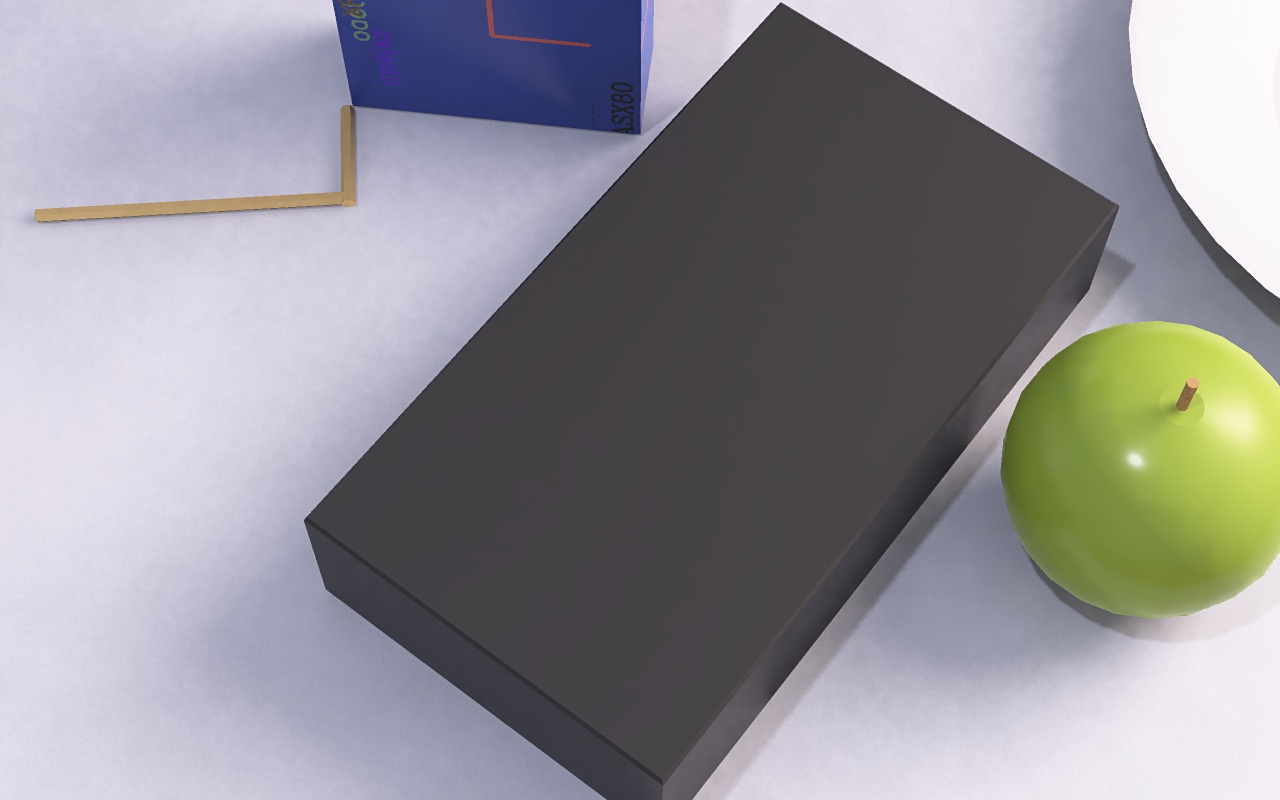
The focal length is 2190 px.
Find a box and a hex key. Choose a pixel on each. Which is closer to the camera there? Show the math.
Box: pixel (711, 409), depth: about 47.5 cm
Hex key: pixel (230, 203), depth: about 54.2 cm
Compare the depths: 47.5 < 54.2
Answer: box
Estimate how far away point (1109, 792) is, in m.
0.476
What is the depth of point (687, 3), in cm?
57.5
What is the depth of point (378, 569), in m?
0.457
